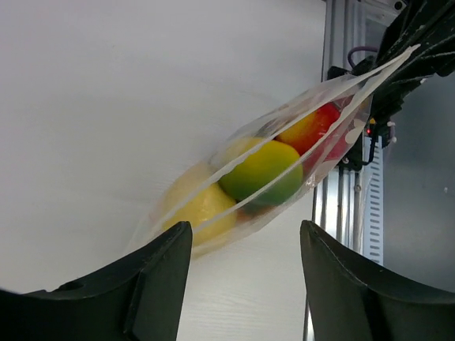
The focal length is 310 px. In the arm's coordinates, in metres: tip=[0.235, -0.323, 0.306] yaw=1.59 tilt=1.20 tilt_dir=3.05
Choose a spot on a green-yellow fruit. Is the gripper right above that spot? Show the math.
Green-yellow fruit: pixel (276, 155)
Where the gripper would land: (192, 267)
Gap right in the image ≈ 0.049 m
Gap up in the image ≈ 0.080 m
Image right, in the arm's axes = (cos(yaw), sin(yaw)) = (cos(1.59), sin(1.59)) = (-0.019, 1.000)
Image up, in the arm's axes = (-sin(yaw), cos(yaw)) = (-1.000, -0.019)
Move = gap right × image right + gap up × image up = 0.049 × (-0.019, 1.000) + 0.080 × (-1.000, -0.019) = (-0.081, 0.047) m
New position = tip + move = (0.235, -0.323) + (-0.081, 0.047) = (0.154, -0.276) m
Distance to move = √((-0.081)² + 0.047²) = 0.094 m
Lined up (within 0.02 m)? 0.094 ≥ 0.02, so no
